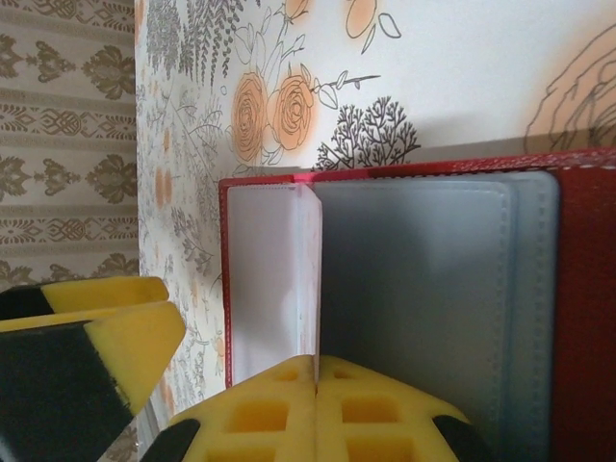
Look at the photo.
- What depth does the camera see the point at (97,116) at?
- 20 inches.
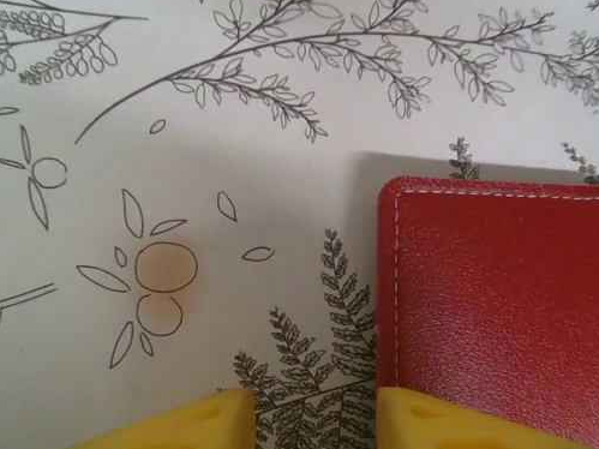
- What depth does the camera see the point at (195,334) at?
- 4 inches.
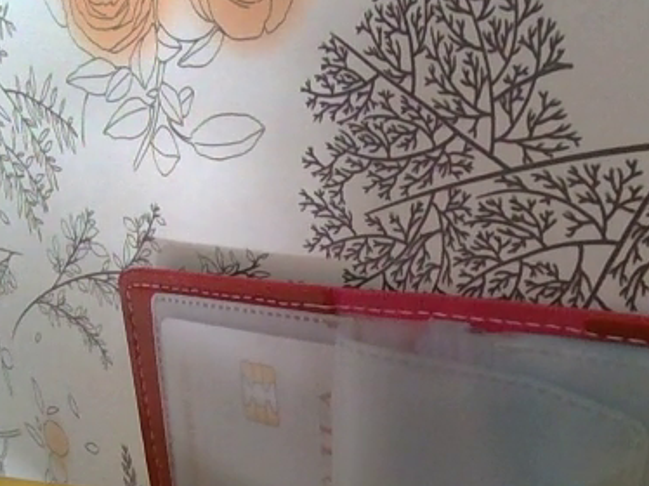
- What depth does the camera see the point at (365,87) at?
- 4 inches.
